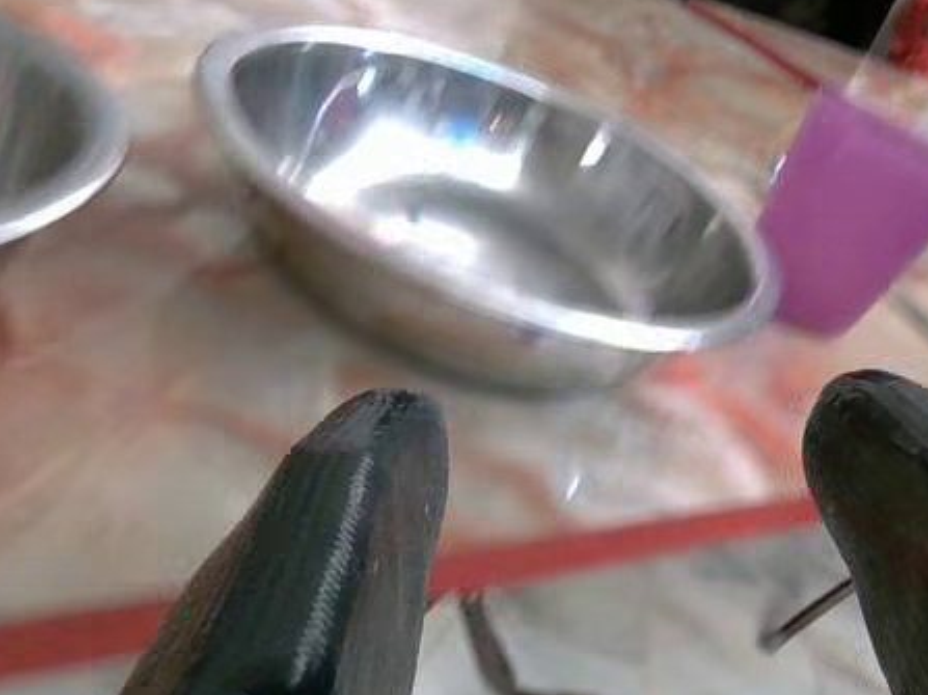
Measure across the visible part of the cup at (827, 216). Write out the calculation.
Real span: about 6.1 cm
Edge pixels: (772, 185), (909, 264)
Span in pixels = sqrt((909 - 772)^2 + (264 - 185)^2) = 158 px
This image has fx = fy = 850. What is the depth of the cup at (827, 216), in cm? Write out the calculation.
Distance from the camera = focal length * real span / span in pixels = 850 * 6.1 / 158 = 32.8 cm
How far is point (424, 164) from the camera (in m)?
0.274
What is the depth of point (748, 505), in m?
0.225
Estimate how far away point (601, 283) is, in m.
0.274
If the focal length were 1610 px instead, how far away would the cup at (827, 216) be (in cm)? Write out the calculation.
Distance from the camera = focal length * real span / span in pixels = 1610 * 6.1 / 158 = 62.2 cm
